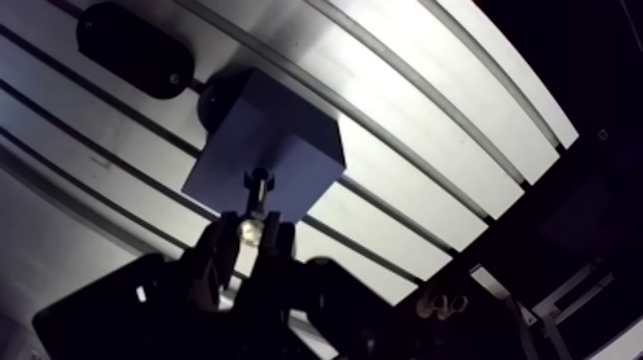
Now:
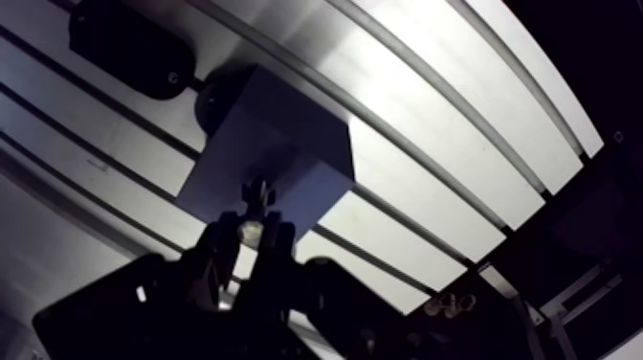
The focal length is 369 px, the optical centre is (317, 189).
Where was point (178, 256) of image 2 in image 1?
[180, 253]
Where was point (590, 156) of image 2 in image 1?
[566, 147]
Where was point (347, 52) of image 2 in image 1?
[334, 54]
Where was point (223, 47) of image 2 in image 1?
[222, 52]
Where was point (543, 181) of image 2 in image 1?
[522, 172]
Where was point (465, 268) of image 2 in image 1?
[450, 257]
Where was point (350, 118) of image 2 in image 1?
[339, 115]
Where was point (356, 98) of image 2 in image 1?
[344, 97]
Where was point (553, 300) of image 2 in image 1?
[545, 300]
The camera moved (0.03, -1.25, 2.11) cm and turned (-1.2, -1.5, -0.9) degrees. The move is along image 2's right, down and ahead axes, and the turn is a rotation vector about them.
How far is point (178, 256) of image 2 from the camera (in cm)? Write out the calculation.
In image 1: (180, 253)
Lens distortion: too large to triangulate
Depth by eye ≈ 32.4 cm
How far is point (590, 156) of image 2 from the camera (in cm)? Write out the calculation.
In image 1: (566, 147)
Lens distortion: too large to triangulate
Depth by eye ≈ 25.8 cm
